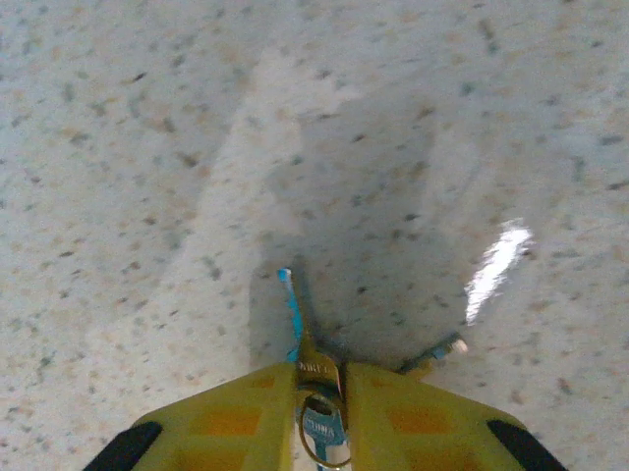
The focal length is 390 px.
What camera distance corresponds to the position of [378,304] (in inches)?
3.59

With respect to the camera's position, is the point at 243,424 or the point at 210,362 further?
the point at 210,362

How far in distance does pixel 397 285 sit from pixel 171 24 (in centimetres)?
7.6

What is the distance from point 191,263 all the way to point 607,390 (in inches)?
4.09

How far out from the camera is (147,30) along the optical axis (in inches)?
3.26

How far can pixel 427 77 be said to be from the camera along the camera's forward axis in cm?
7.9

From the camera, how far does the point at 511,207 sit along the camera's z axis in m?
0.083

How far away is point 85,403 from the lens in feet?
0.354

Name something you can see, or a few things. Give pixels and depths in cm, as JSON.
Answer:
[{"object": "key", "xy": [314, 369], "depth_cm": 9.1}, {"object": "speckled table", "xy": [147, 147], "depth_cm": 8.9}]

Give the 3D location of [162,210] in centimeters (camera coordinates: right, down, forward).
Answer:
(-3.7, -0.7, 9.2)

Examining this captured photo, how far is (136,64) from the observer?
8.5cm

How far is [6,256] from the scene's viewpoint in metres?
0.100

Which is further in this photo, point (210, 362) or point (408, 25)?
point (210, 362)

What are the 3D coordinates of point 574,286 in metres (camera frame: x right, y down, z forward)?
(0.058, 0.010, 0.085)

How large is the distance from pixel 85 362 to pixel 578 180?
0.426ft

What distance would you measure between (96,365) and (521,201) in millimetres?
115

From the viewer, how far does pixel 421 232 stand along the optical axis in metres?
0.086
